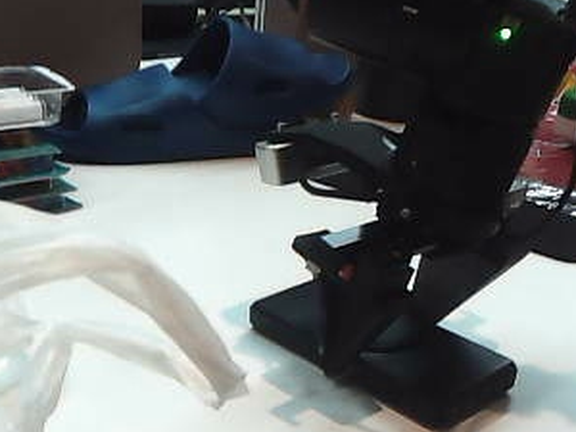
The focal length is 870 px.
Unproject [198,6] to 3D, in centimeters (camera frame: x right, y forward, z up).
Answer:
(-15.6, 153.3, 36.1)

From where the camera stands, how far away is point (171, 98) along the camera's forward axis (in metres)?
0.809

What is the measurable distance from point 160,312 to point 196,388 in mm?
37

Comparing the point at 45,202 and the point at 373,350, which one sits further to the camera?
the point at 45,202

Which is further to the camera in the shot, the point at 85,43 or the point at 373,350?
the point at 85,43

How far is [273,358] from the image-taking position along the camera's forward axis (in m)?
0.488

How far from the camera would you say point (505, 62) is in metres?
0.394

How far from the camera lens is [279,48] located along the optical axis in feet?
2.807

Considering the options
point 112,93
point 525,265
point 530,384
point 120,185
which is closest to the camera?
point 530,384

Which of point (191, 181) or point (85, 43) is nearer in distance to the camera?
point (191, 181)

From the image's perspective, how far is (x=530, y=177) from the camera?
0.812 m

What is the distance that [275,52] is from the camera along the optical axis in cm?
84.9

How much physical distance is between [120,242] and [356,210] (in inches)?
19.27

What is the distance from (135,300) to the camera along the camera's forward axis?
259 mm

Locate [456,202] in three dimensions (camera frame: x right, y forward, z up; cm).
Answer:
(7.7, 41.9, 0.6)

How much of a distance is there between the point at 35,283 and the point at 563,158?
71.4 centimetres

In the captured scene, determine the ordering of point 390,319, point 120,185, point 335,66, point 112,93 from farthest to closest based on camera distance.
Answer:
point 335,66
point 112,93
point 120,185
point 390,319

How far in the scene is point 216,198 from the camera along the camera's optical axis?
2.408ft

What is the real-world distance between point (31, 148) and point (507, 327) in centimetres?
38.5

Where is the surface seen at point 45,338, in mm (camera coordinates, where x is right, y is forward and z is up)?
(-90, 313, -45)

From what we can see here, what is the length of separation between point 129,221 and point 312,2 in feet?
0.996

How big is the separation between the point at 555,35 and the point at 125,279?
227 mm

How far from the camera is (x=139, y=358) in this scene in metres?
0.308
